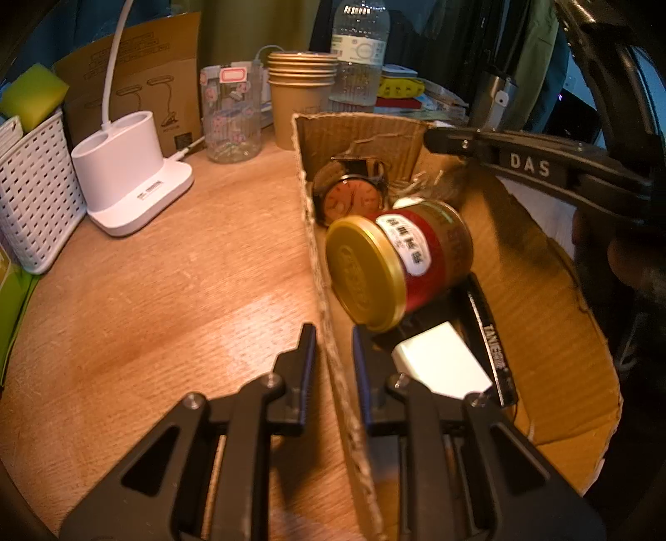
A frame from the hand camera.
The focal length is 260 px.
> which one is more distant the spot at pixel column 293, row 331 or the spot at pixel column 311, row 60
The spot at pixel column 311, row 60.
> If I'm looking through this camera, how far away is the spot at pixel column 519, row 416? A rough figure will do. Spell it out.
One hundred five millimetres.
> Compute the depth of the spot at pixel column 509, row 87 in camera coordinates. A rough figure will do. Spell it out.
Three hundred sixteen millimetres.
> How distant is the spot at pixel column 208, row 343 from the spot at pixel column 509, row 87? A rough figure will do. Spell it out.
Six hundred sixteen millimetres.
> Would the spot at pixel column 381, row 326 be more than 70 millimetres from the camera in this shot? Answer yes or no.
Yes.
